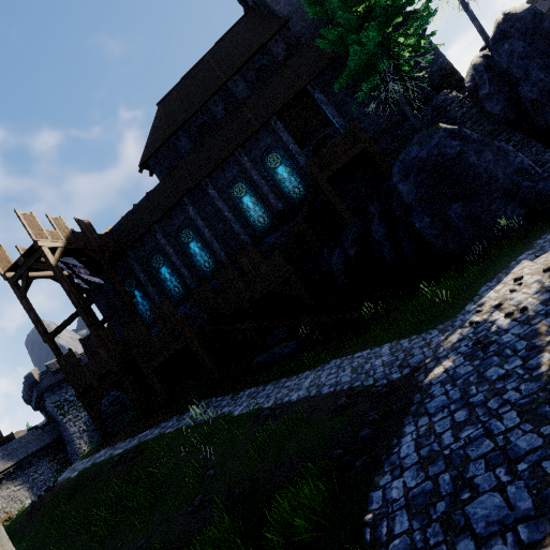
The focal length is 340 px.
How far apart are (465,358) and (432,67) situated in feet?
74.2

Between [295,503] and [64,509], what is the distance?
13.0 metres

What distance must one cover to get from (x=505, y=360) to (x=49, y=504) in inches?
739

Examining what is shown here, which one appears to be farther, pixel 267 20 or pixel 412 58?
pixel 267 20

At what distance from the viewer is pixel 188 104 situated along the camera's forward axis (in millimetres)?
27844

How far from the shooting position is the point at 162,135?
2802 centimetres

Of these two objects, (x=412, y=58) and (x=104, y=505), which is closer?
(x=104, y=505)

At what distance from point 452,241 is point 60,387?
51582 mm

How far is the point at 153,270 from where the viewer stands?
25.3 metres

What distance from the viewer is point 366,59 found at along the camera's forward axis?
1712 centimetres

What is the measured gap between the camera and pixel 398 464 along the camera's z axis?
17.0 feet

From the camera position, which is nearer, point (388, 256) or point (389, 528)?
point (389, 528)

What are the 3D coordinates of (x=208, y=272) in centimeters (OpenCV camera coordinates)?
(-467, -12, 2414)

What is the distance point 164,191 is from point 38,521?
20.1 meters

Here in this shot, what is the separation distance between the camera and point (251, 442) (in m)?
9.32

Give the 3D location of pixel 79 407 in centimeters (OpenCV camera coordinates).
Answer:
(-2687, 1835, 4713)

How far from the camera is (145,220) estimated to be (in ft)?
83.2

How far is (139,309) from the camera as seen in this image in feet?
84.5

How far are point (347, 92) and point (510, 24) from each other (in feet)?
27.1

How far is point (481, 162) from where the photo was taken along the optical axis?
1473 cm

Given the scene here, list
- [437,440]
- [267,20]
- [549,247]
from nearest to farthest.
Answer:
[437,440], [549,247], [267,20]

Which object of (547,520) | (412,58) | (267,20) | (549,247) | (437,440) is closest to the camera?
(547,520)

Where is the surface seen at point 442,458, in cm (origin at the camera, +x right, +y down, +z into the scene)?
(230, 253, 465)
